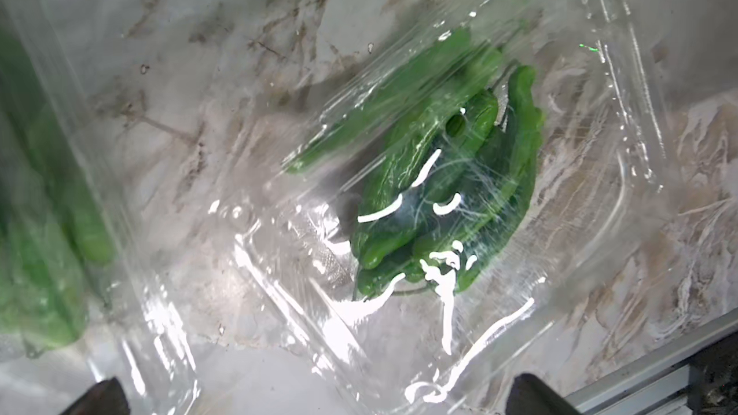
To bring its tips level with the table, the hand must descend 11 cm.
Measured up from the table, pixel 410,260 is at 2 cm.
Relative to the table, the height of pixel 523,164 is 2 cm.
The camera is 18 cm above the table.
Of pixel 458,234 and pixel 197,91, pixel 458,234 is higher.
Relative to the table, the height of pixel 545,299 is 0 cm.
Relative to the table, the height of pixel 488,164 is 2 cm.
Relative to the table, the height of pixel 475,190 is 2 cm.
